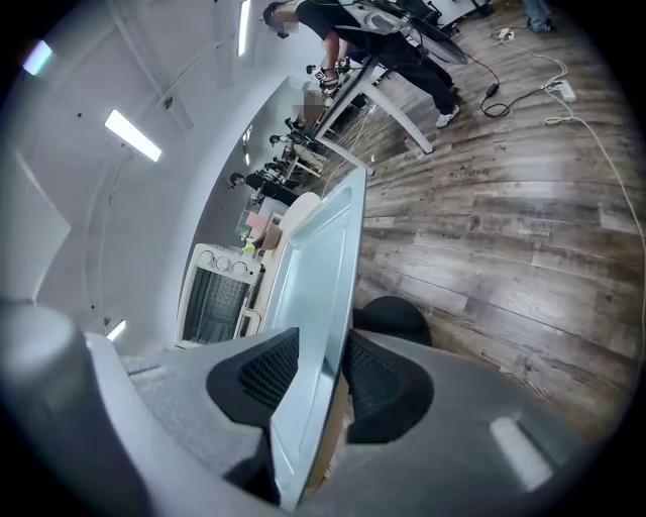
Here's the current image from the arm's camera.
The vector from the surface at (377, 223) to the surface at (396, 359) has a length of 1.26 m.
From the lens, the surface at (197, 336) is about 0.50 m away.
When the surface at (396, 359) and the surface at (377, 223) are compared by camera distance, the farther is the surface at (377, 223).
Seen from the camera, of the surface at (365, 253) and the surface at (221, 138) the further one is the surface at (221, 138).
The estimated depth of the surface at (398, 148) from the camera is 1.20 m.
The surface at (384, 123) has a depth from the camera of 1.56 m.
The real-world distance between the surface at (221, 138) and the surface at (197, 336) is approximately 4.06 m.
